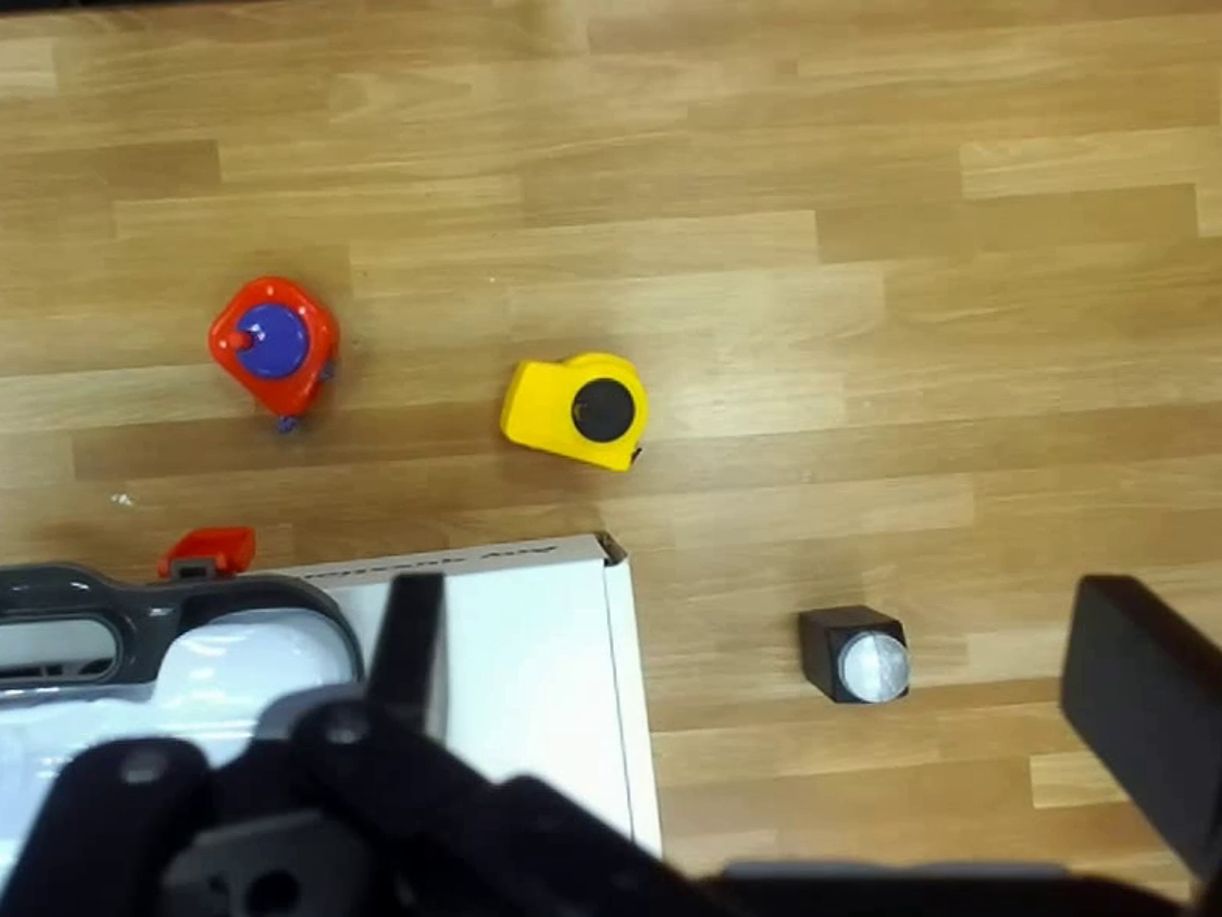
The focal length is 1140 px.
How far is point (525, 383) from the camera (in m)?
0.522
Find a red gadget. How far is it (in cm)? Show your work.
Pixel: (273, 343)
Edge pixels: (234, 296), (320, 387)
Apparent size = sqrt((320 - 234)^2 + (387 - 296)^2) = 125 px
Actual size: about 5.7 cm
Depth = focal length * actual size / apparent size = 1140 * 5.7 / 125 = 52.0 cm
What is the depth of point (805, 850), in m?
0.572
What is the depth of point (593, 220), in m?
0.554
